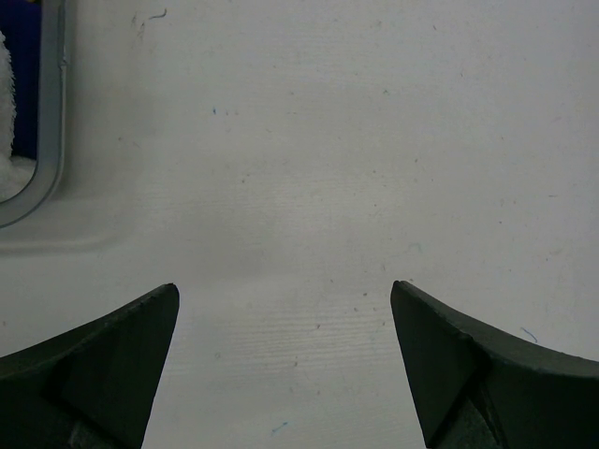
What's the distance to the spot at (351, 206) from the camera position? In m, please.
approx. 0.325 metres
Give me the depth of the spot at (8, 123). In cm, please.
approx. 22.7 centimetres
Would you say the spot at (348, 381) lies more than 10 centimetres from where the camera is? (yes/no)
yes
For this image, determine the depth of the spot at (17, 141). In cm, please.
approx. 23.9 centimetres
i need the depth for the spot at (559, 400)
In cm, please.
approx. 5.5 centimetres
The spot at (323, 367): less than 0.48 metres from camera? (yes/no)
yes
